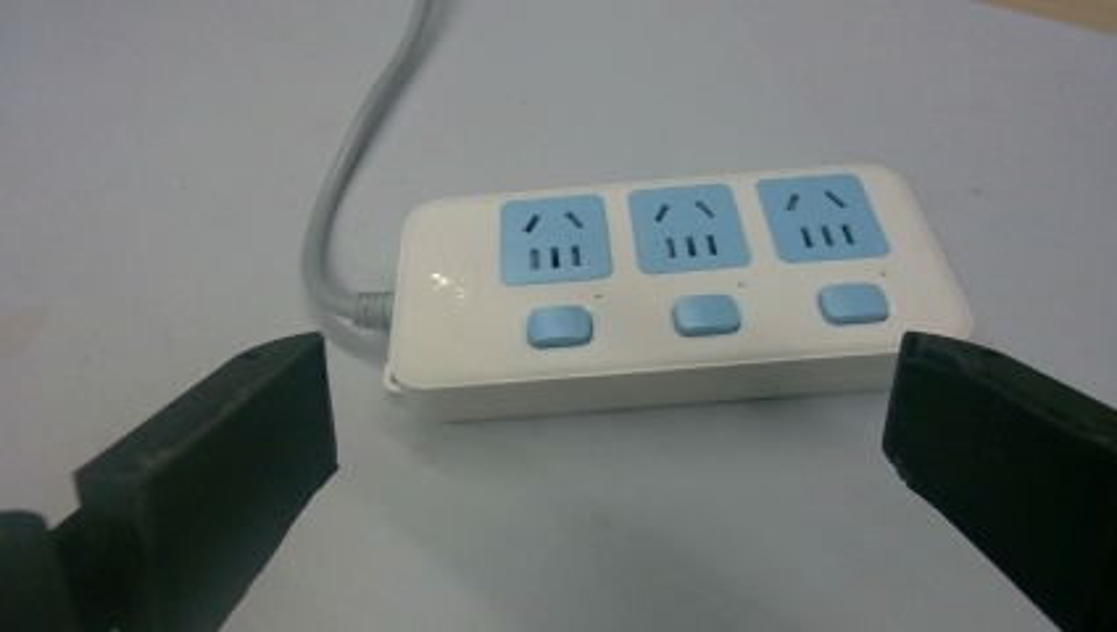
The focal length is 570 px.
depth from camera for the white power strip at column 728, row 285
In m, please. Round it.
around 0.17 m
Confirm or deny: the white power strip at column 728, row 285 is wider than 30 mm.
yes
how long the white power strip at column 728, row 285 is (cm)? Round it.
around 16 cm
